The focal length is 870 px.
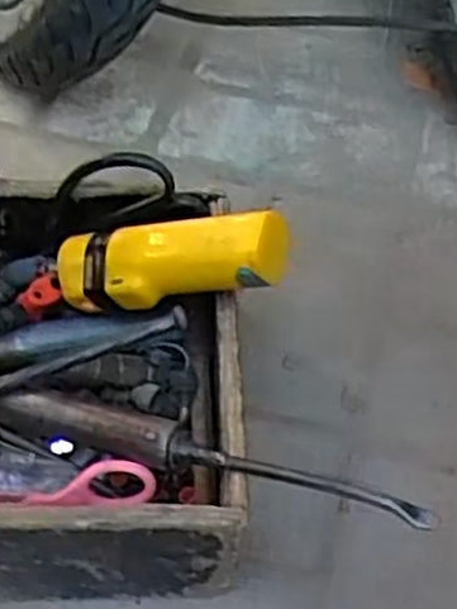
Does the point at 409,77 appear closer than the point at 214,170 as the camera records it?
No

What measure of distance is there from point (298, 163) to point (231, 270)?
25.8cm

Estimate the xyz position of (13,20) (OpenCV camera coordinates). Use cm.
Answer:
(-14.9, -19.5, 61.2)

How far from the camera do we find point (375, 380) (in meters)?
0.574

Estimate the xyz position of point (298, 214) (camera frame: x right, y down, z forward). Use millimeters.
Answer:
(51, -65, 645)

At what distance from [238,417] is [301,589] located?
0.118 metres

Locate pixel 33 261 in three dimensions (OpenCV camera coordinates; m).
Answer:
(-0.120, -0.026, 0.538)

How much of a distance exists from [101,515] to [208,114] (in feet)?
1.339

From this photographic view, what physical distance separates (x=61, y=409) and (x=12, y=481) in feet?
0.167

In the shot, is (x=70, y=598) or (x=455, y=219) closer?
(x=70, y=598)

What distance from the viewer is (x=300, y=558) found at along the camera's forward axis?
0.491 m

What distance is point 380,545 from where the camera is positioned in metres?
0.495

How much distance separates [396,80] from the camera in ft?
2.437

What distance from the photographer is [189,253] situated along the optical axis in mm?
460

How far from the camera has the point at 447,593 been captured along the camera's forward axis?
483mm

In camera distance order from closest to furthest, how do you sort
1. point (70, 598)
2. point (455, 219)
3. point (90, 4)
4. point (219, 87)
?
point (70, 598) < point (90, 4) < point (455, 219) < point (219, 87)

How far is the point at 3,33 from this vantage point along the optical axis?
2.058 feet

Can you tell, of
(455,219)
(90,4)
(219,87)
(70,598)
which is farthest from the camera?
(219,87)

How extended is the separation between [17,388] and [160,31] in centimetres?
41.9

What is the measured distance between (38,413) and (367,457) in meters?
0.206

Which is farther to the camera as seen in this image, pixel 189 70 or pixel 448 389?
pixel 189 70

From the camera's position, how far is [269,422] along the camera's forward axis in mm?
546

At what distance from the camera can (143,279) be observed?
18.70 inches
